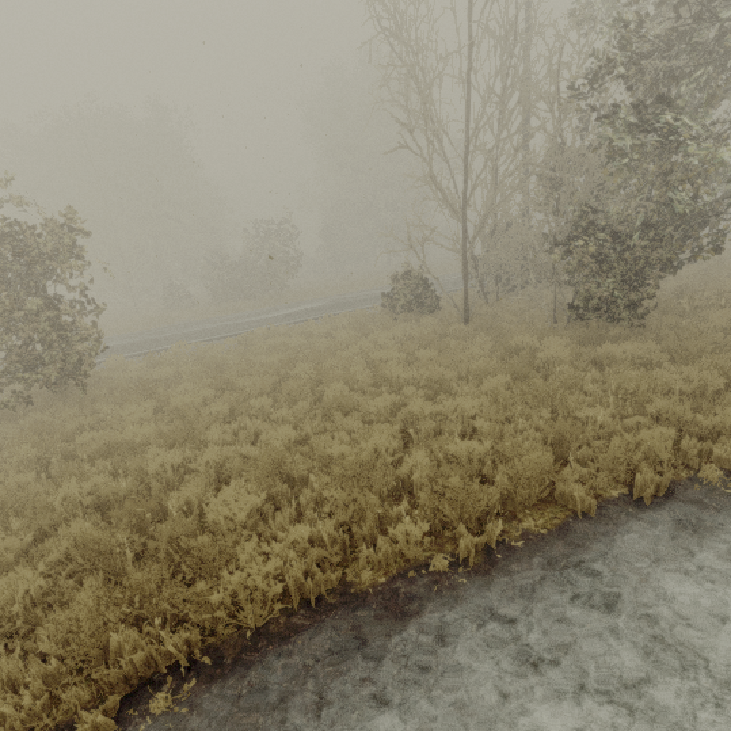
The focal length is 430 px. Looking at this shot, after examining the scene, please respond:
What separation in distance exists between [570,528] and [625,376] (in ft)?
12.1

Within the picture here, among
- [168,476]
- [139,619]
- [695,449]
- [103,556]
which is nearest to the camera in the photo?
[139,619]

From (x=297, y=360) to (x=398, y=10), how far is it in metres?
11.3

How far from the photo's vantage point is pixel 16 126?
34.5 meters

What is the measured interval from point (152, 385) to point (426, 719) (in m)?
9.97

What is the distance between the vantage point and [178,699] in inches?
139

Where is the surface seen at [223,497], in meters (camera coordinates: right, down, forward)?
(-1.83, 1.70, 5.59)

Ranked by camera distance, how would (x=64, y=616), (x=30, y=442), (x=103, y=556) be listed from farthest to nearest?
(x=30, y=442), (x=103, y=556), (x=64, y=616)

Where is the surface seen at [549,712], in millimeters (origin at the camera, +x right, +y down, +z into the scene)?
(1380, 2596, 3135)

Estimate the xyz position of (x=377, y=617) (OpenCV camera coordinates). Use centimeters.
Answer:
(12, 238, 402)

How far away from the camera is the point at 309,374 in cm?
1032

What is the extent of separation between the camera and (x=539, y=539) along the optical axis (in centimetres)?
470

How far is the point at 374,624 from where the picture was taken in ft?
13.0

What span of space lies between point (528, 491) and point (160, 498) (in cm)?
489

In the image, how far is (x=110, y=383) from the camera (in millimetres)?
11891

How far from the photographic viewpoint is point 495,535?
15.0 feet

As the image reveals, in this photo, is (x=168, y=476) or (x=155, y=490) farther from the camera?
(x=168, y=476)

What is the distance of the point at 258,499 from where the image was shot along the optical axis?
214 inches

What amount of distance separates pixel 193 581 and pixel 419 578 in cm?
242

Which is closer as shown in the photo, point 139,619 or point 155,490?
point 139,619

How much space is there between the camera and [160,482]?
267 inches
